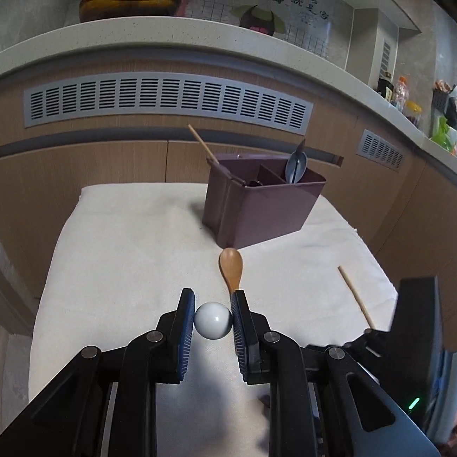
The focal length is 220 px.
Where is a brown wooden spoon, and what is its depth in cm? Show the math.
Location: (229, 259)
Edge pixels: (221, 274), (242, 266)
Apparent span = sqrt((242 - 221)^2 + (274 - 266)^2) = 22 px
Actual span: about 2.9 cm
Distance from the camera = focal length * actual span / apparent span = 220 * 2.9 / 22 = 29.0 cm
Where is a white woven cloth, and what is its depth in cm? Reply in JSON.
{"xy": [132, 245], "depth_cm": 27.9}
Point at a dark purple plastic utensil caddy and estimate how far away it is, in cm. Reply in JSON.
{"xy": [243, 216], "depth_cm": 26.2}
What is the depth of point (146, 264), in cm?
25.9
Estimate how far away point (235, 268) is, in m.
0.27
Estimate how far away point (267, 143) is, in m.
0.42
